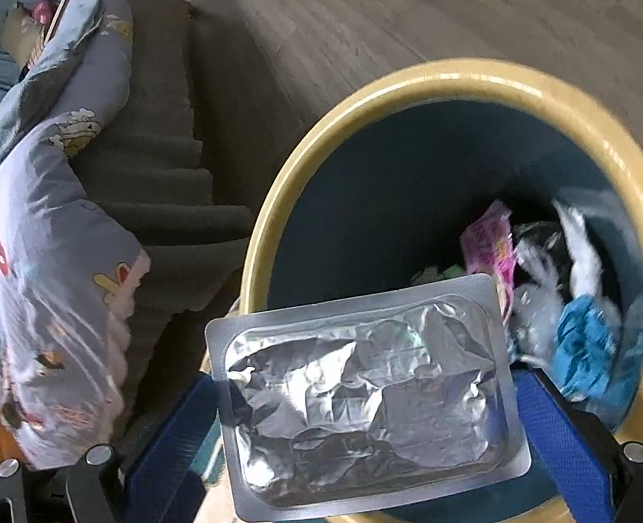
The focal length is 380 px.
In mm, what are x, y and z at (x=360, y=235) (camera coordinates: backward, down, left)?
(-285, -20, -30)

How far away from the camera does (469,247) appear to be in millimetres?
314

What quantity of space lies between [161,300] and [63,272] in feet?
0.626

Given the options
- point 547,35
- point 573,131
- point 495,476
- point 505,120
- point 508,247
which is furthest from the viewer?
point 547,35

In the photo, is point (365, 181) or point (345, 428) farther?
point (365, 181)

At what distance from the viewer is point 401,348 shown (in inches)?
4.15

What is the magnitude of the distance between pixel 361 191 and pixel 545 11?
0.413 meters

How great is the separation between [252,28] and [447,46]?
0.759m

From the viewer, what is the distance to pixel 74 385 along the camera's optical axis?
2.292 feet

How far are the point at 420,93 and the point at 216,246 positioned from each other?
0.445 metres

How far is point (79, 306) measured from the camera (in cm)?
42.6

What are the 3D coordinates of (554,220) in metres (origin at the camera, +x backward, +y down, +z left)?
(-0.265, -0.035, -0.190)

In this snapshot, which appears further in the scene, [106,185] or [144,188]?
[144,188]

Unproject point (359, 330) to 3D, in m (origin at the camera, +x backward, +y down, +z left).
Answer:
(-0.109, 0.020, -0.011)

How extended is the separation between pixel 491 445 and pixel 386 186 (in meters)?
0.199

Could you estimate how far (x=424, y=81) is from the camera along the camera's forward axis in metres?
0.174

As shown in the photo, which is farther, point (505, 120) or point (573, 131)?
point (505, 120)

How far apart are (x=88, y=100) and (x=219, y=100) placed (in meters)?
0.538

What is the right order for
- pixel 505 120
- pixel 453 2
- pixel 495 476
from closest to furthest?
pixel 495 476 < pixel 505 120 < pixel 453 2

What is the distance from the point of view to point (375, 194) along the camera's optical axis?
0.865ft

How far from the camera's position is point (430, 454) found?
9.6 cm

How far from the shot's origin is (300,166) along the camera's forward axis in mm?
239

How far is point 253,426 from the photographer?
0.106m
